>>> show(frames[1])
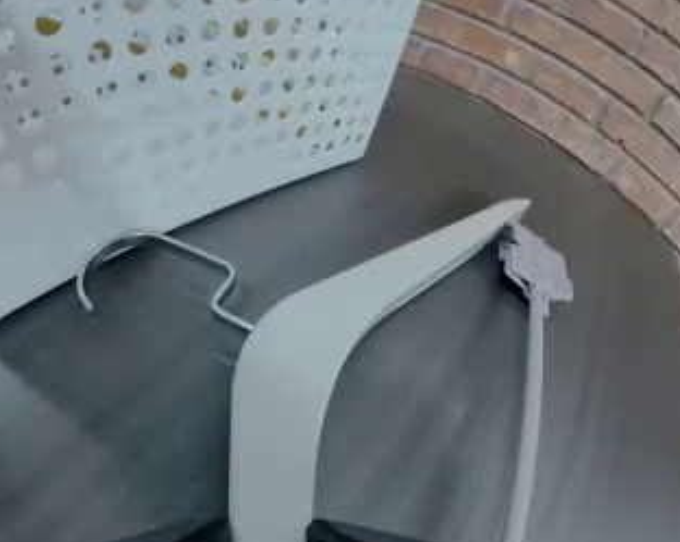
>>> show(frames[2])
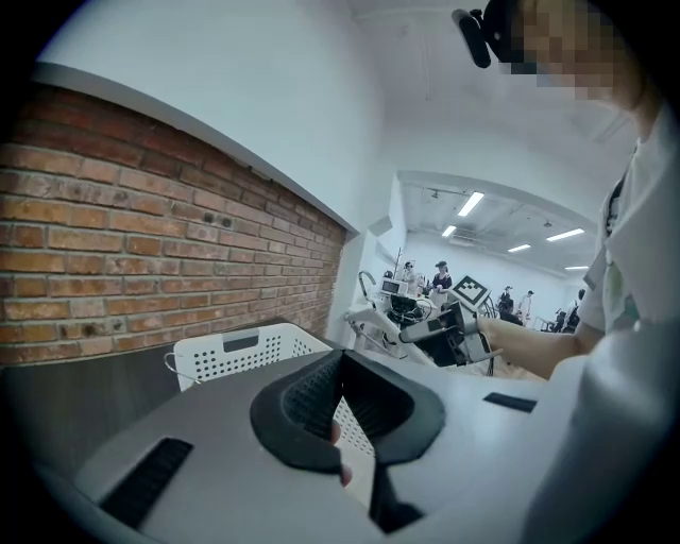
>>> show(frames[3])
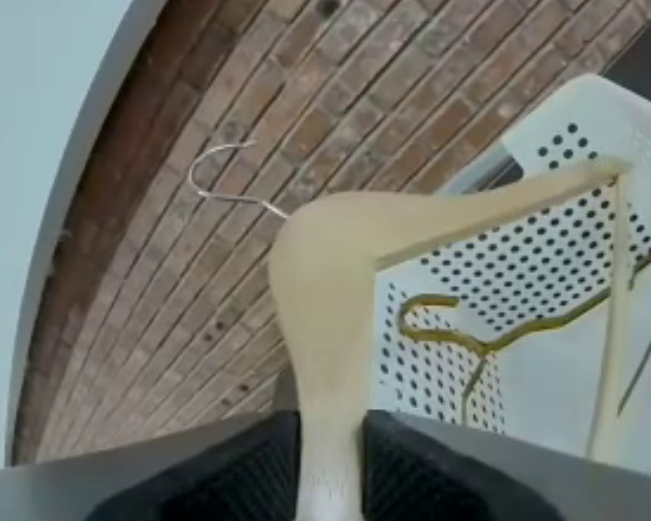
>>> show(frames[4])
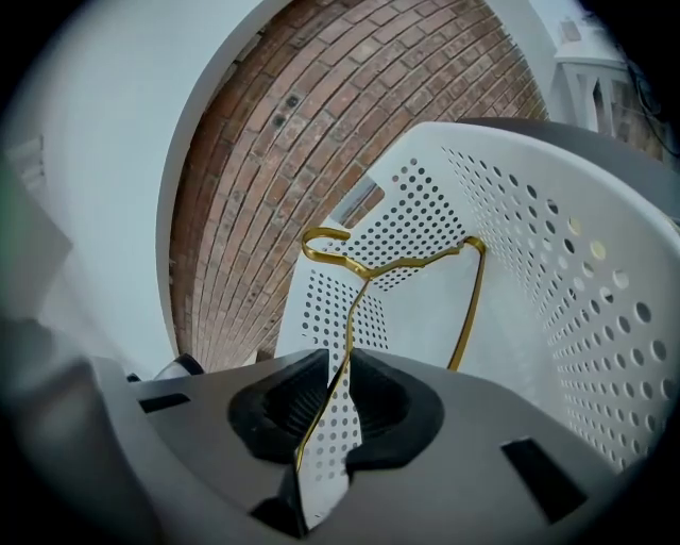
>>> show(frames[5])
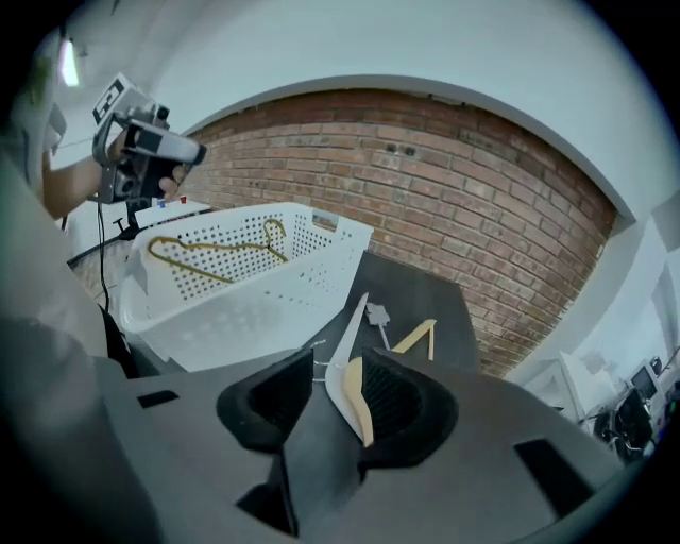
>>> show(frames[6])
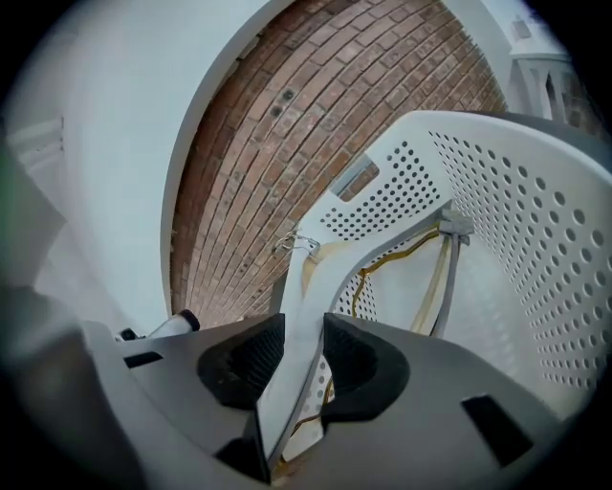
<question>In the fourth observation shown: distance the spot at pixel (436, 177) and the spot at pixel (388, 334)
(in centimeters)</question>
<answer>27.1 cm</answer>
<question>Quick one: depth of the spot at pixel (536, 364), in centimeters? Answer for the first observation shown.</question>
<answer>18.8 cm</answer>
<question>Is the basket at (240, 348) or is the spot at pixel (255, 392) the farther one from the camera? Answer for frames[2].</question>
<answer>the basket at (240, 348)</answer>
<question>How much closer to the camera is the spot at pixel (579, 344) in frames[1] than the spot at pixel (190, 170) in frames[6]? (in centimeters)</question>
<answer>29.0 cm</answer>
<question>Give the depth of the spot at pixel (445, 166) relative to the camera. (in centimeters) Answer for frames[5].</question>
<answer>46.1 cm</answer>
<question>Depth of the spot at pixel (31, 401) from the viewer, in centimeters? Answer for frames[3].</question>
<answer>131.7 cm</answer>
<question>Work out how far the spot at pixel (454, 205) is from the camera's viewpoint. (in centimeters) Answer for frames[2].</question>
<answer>337.7 cm</answer>
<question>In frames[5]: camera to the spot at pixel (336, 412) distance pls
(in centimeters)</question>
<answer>20.4 cm</answer>
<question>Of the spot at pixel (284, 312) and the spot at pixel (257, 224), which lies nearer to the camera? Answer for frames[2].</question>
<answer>the spot at pixel (257, 224)</answer>
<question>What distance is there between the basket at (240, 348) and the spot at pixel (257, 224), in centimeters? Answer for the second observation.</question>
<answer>54.4 cm</answer>
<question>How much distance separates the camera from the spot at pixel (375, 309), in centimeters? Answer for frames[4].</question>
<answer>30.9 cm</answer>
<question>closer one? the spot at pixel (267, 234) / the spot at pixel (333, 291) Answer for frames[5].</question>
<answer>the spot at pixel (333, 291)</answer>
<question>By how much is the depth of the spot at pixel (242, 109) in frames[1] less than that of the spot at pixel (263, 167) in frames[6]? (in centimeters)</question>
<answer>35.4 cm</answer>
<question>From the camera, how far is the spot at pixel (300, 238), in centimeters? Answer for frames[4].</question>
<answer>62.6 cm</answer>
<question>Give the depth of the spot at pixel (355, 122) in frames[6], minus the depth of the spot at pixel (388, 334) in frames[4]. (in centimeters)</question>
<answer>13.3 cm</answer>
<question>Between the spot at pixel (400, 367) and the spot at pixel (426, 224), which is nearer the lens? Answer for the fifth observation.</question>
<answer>the spot at pixel (400, 367)</answer>
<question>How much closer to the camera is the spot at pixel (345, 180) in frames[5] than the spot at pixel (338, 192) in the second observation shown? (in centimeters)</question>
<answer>29.8 cm</answer>
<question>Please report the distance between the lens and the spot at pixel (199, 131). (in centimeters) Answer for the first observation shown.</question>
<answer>15.5 cm</answer>
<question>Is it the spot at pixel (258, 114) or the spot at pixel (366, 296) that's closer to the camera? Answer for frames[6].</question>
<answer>the spot at pixel (366, 296)</answer>
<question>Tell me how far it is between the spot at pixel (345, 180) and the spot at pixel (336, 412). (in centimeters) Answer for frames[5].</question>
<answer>75.2 cm</answer>
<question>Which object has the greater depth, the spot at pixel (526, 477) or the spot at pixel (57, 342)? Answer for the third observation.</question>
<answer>the spot at pixel (57, 342)</answer>
